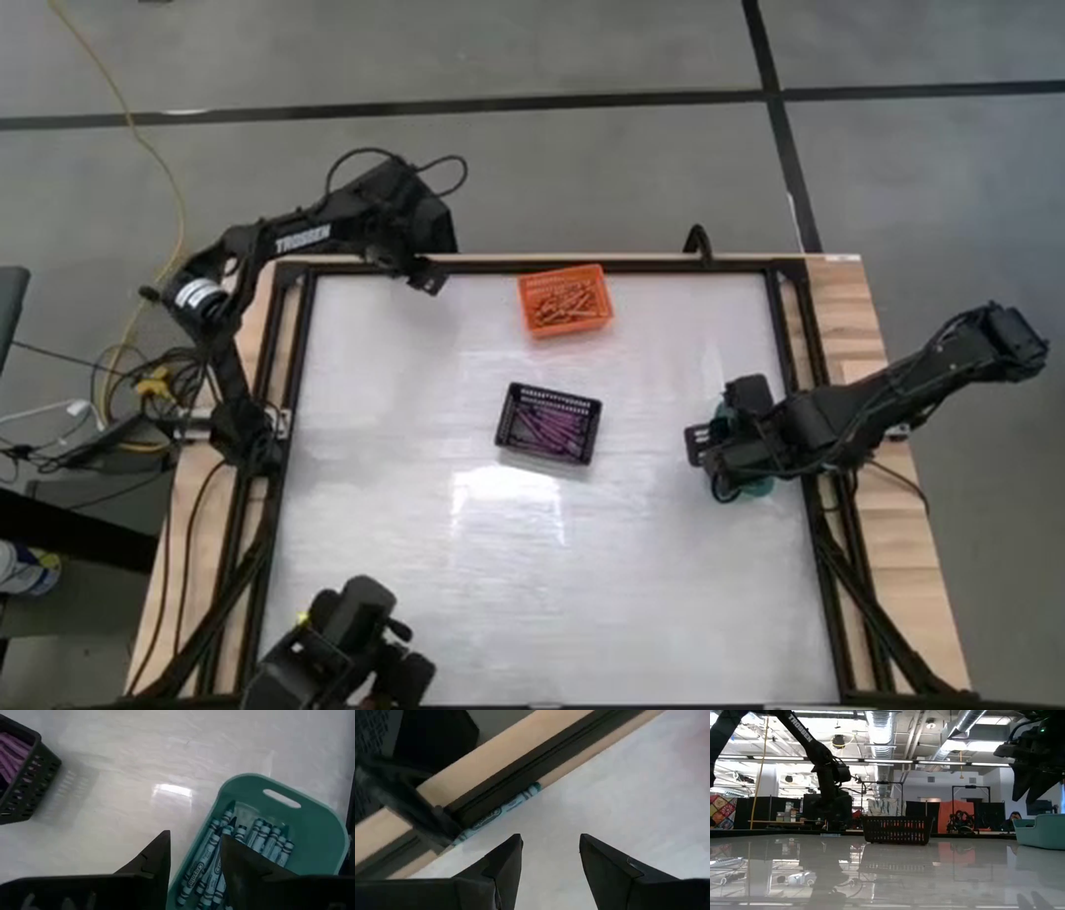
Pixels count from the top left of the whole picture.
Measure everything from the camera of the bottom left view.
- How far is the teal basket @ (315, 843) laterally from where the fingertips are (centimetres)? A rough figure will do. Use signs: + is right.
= 11
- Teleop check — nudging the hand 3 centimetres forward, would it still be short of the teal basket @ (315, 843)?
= yes
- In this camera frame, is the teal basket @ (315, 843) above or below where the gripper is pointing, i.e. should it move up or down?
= down
